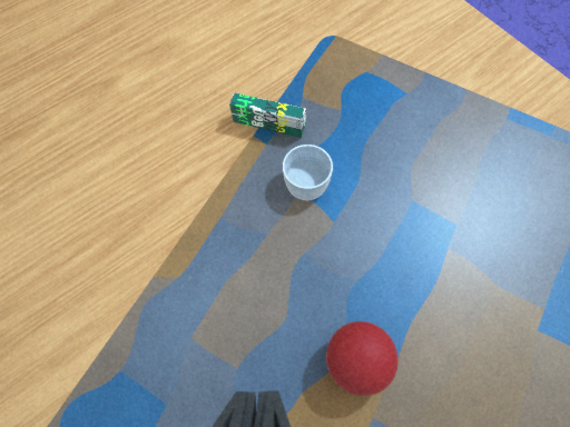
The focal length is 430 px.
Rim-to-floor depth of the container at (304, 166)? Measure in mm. 19 millimeters
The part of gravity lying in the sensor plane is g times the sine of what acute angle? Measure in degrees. 23 degrees
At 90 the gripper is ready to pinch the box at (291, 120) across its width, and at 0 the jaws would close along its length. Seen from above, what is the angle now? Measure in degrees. 17 degrees
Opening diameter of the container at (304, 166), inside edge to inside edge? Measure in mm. 31 millimeters
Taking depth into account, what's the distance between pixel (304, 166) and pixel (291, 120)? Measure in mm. 34 millimeters
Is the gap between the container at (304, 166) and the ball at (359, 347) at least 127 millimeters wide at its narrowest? nope
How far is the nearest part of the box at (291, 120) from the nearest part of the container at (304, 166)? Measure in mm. 20 millimeters
